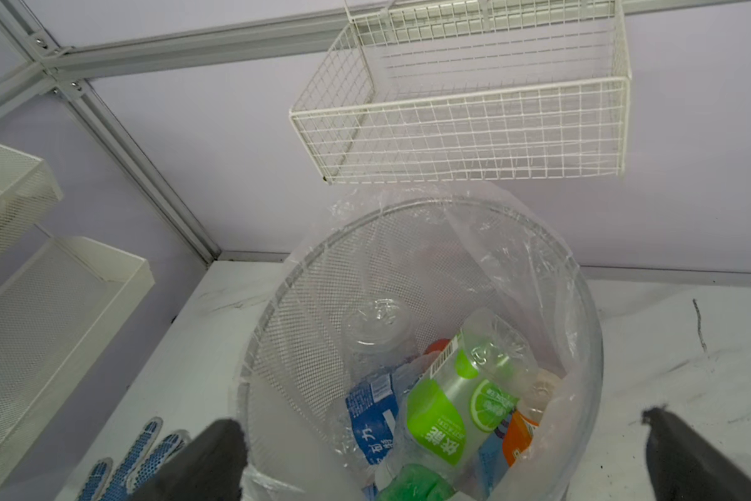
With respect to the gripper tips, the lateral displacement of the blue label seen at 372,406 is 0.056 m left.
The approach depth from the fingertips to the blue label seen at 372,406 is about 0.196 m.
